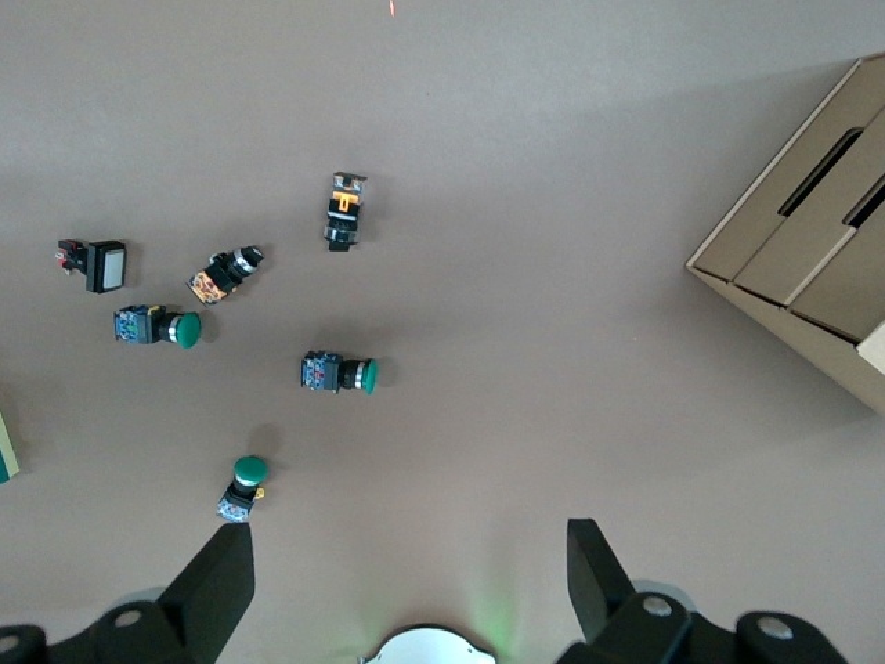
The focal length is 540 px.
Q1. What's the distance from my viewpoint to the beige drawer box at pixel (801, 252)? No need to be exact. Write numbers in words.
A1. Forty-two centimetres.

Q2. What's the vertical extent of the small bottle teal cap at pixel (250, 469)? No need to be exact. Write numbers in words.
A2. Three centimetres.

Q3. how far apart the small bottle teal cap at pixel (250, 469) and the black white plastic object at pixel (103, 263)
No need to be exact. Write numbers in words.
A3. Twenty-seven centimetres.

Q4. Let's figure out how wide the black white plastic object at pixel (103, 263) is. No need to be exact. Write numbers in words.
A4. Six centimetres.

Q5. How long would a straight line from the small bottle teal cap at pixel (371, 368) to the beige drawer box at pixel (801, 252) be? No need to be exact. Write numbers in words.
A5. Forty-one centimetres.

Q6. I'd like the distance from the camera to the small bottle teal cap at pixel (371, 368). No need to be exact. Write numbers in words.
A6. Fifty-eight centimetres.

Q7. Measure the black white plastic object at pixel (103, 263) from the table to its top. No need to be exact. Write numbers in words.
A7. Three centimetres.

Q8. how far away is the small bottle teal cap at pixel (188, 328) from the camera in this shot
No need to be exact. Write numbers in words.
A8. Fifty-six centimetres.

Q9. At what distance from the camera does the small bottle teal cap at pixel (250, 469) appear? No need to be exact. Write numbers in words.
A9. Sixty-two centimetres.

